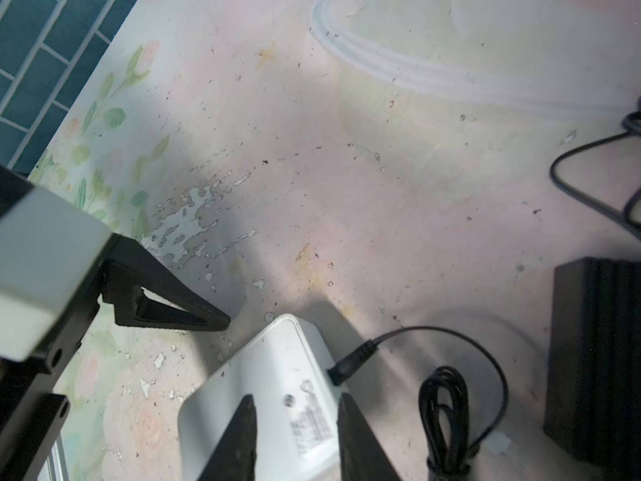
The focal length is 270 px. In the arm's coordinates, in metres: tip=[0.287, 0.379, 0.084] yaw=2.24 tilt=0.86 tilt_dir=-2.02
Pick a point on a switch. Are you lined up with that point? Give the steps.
Switch: pixel (610, 355)
Going straight down, the gripper lands at: (326, 389)
Error right in the image ≈ 0.101 m
Error up in the image ≈ 0.016 m
Image right, in the arm's axes = (cos(yaw), sin(yaw)) = (cos(2.24), sin(2.24)) = (-0.620, 0.784)
Image up, in the arm's axes = (-sin(yaw), cos(yaw)) = (-0.784, -0.620)
Move = error right × image right + error up × image up = 0.101 × (-0.620, 0.784) + 0.016 × (-0.784, -0.620) = (-0.075, 0.069) m
Goal = tip + move = (0.287, 0.379) + (-0.075, 0.069) = (0.212, 0.448) m
Distance to move = √((-0.075)² + 0.069²) = 0.102 m
Lined up (within 0.02 m)? 0.102 ≥ 0.02, so no
